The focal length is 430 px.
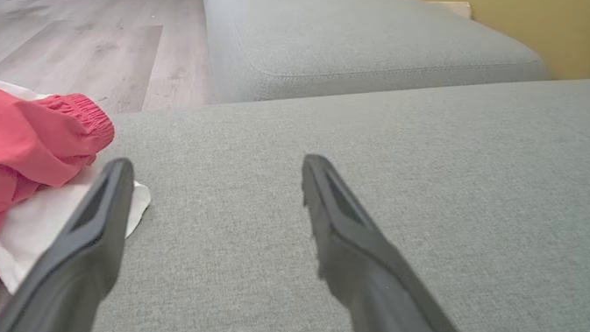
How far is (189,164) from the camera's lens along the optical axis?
0.371 m

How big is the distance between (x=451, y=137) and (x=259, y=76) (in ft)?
1.284

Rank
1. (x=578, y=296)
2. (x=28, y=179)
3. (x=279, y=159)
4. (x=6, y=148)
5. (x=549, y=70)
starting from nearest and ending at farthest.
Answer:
(x=6, y=148) → (x=28, y=179) → (x=578, y=296) → (x=279, y=159) → (x=549, y=70)

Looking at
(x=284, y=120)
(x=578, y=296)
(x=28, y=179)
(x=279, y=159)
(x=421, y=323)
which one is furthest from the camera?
(x=284, y=120)

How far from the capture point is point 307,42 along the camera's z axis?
78.9 centimetres

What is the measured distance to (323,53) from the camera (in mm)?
761

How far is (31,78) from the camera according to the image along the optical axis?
158.5 centimetres

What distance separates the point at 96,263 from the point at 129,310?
19.1 centimetres

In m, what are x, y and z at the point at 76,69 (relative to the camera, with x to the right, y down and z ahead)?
(-0.923, -0.409, 1.673)

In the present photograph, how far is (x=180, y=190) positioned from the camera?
33.8cm

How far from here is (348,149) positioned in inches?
15.76

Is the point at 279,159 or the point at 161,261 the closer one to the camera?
the point at 161,261

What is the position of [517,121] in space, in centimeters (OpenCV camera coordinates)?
(21.7, -4.6, 46.4)

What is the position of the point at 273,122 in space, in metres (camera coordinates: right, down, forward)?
(-0.023, -0.046, 0.452)

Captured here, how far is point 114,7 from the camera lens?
2.775 metres

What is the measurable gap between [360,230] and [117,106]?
1436mm

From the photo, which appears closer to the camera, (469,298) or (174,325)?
(174,325)

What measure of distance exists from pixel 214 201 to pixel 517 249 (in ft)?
0.675

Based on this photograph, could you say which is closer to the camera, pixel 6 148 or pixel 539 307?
pixel 6 148

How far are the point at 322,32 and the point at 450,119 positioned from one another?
0.430 metres

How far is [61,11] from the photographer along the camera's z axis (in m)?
2.671

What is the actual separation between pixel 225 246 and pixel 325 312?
7.7 cm

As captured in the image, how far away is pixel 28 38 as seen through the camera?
6.906 feet
